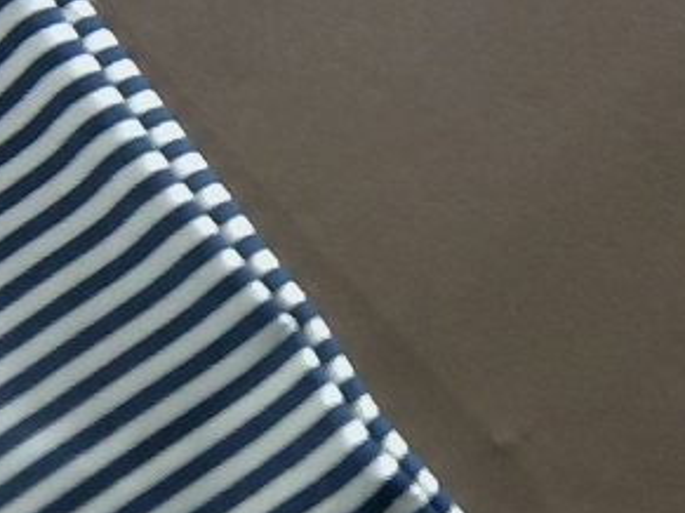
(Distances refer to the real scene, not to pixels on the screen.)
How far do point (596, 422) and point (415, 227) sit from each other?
0.04 m

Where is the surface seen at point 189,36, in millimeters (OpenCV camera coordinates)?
(-24, -35, 173)

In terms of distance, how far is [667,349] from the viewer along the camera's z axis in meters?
0.16

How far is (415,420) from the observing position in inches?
6.41

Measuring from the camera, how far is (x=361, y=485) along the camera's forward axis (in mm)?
159

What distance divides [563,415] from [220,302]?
0.174ft

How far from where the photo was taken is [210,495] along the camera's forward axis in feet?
0.53

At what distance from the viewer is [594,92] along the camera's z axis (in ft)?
0.53

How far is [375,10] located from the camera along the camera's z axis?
16.8 cm

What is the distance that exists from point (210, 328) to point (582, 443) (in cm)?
5.7

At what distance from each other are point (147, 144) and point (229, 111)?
14mm

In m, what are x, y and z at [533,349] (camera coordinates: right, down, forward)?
(0.028, 0.014, 0.160)

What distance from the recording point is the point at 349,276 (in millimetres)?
166

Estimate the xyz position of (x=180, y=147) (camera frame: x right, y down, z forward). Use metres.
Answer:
(-0.025, -0.017, 0.169)

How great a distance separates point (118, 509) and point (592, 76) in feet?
0.31

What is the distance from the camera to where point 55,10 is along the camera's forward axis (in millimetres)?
172

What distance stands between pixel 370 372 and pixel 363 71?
0.05 meters

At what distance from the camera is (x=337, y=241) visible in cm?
16.6
